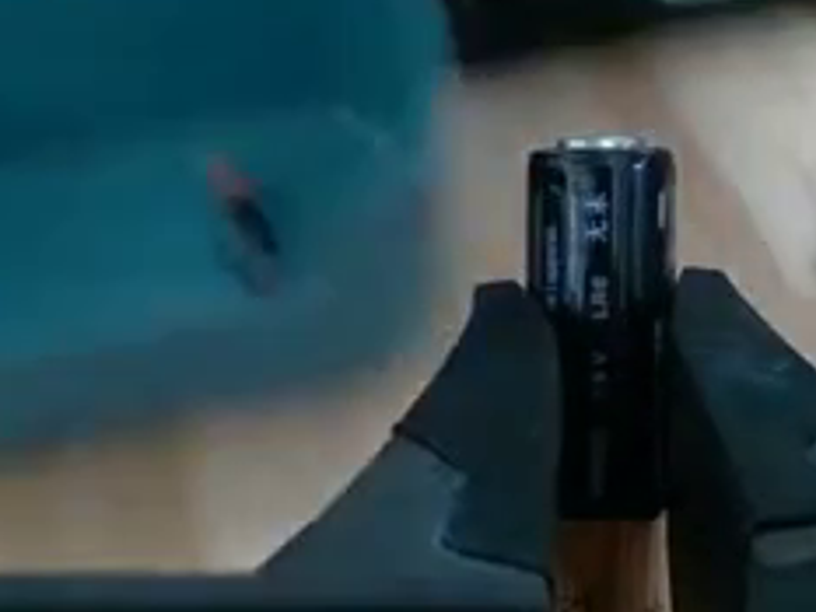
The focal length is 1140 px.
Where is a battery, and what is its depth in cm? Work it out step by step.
Position in the image: (597, 260)
Endpoints: (600, 138), (600, 519)
Size in the image = 519 - 138 = 381 px
Actual size ≈ 3.2 cm
Depth = focal length · actual size / size in the image = 1140 · 3.2 / 381 = 9.6 cm
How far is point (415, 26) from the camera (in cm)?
32.4
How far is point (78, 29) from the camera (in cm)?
36.0
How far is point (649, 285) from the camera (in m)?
0.097
